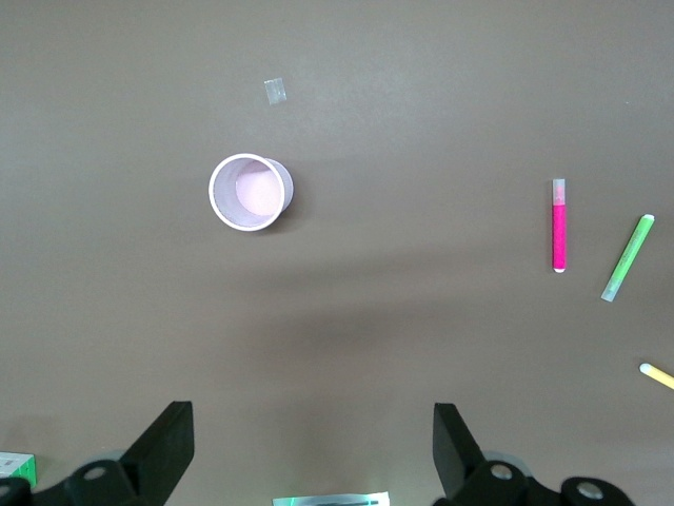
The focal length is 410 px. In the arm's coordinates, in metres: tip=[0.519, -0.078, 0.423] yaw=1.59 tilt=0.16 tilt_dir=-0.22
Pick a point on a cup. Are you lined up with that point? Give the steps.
Cup: pixel (251, 185)
Spot straight below the gripper: (344, 229)
Gap right in the picture ≈ -0.127 m
Gap up in the picture ≈ 0.064 m
Picture right, in the arm's axes = (cos(yaw), sin(yaw)) = (cos(1.59), sin(1.59)) = (-0.019, 1.000)
Picture up, in the arm's axes = (-sin(yaw), cos(yaw)) = (-1.000, -0.019)
Move = gap right * picture right + gap up * picture up = -0.127 * (-0.019, 1.000) + 0.064 * (-1.000, -0.019) = (-0.062, -0.128) m
Target = tip + move = (0.519, -0.078) + (-0.062, -0.128) = (0.457, -0.206) m
Distance to move = sqrt((-0.062)^2 + (-0.128)^2) = 0.142 m
Lined up (within 0.02 m)? 0.142 >= 0.02, so no
